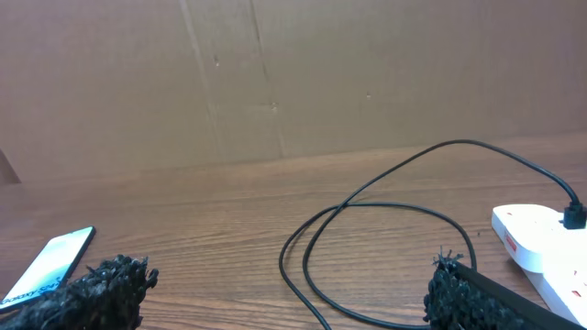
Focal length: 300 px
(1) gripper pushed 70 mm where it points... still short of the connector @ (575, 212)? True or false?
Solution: true
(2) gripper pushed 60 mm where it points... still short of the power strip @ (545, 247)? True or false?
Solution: true
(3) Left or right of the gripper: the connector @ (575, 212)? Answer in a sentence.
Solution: The connector @ (575, 212) is positioned to the gripper's right.
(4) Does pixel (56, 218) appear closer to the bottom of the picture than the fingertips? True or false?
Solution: False.
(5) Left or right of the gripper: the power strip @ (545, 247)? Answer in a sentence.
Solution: With respect to the fingers, the power strip @ (545, 247) is located on the right.
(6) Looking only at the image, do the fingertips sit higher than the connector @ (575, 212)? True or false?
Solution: False.
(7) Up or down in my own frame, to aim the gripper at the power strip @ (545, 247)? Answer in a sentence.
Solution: To aim directly at the power strip @ (545, 247), the end effector must shift, in its own frame, down.
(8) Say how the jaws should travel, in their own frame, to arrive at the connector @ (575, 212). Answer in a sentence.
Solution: The hand-frame displacement from the fingertips to the connector @ (575, 212) is 240 mm right, 70 mm down and 140 mm forward.
